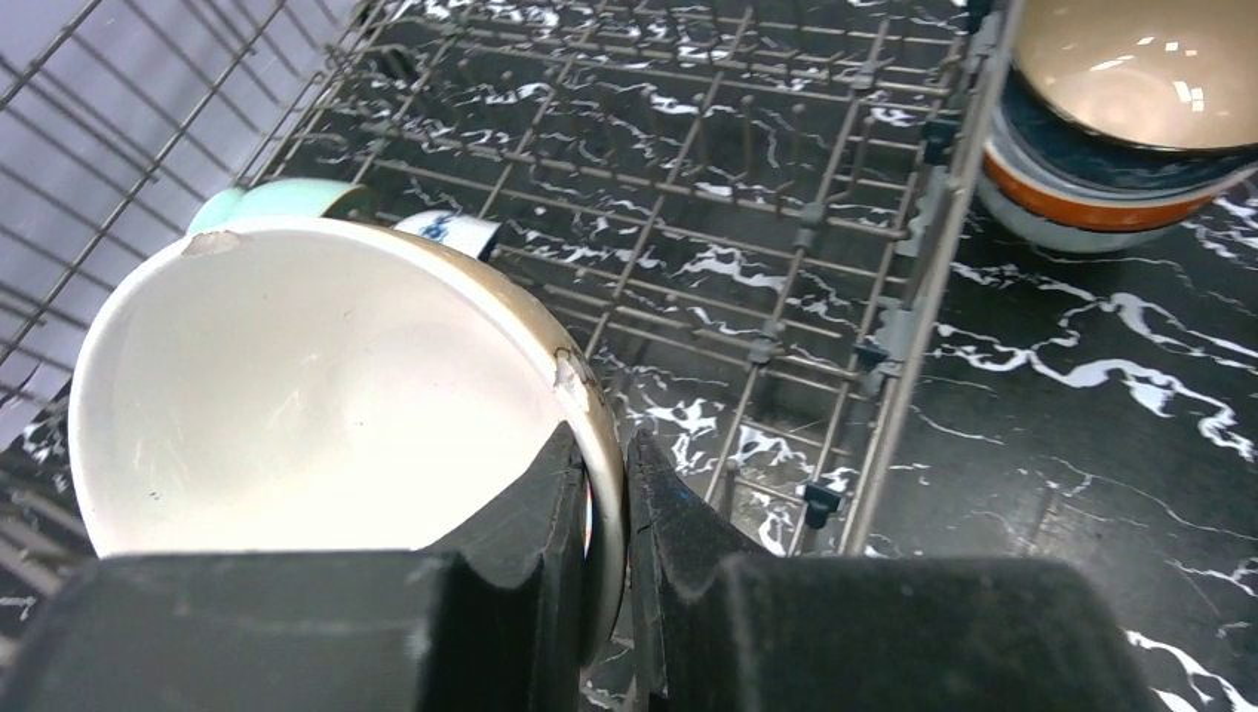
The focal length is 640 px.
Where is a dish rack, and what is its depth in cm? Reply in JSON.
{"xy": [714, 155], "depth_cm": 43.8}
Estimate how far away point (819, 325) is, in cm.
36.8
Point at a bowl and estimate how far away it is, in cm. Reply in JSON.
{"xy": [330, 381], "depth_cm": 14.8}
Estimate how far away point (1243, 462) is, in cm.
29.5
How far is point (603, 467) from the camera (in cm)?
11.5
